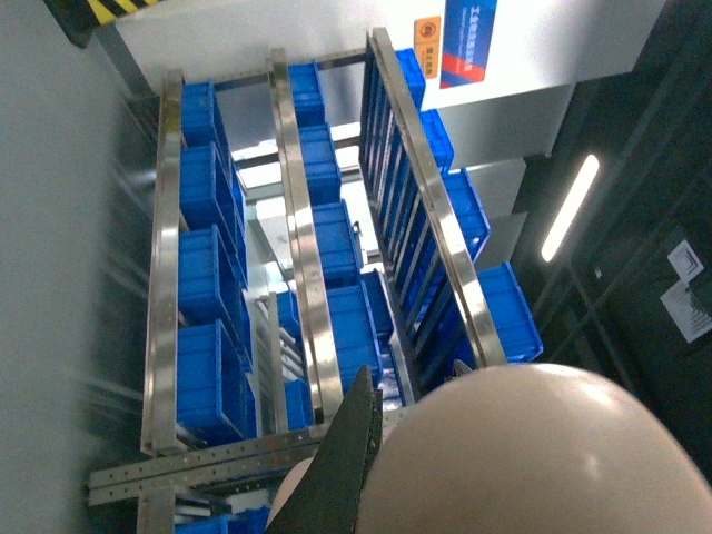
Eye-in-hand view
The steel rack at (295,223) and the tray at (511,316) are 0.89 m apart.
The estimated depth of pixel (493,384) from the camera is 0.07 m.
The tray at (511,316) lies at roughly 1.59 m from the camera.
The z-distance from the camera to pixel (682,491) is 0.06 m.
